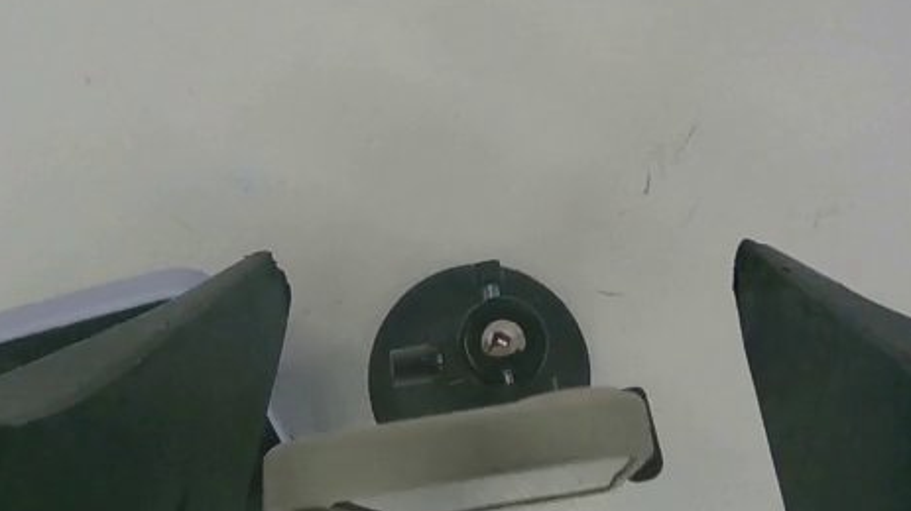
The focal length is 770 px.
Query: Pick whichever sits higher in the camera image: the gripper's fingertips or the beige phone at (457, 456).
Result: the gripper's fingertips
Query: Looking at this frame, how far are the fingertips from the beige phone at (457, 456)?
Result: approx. 4 centimeters
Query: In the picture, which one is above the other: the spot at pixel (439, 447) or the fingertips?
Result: the fingertips
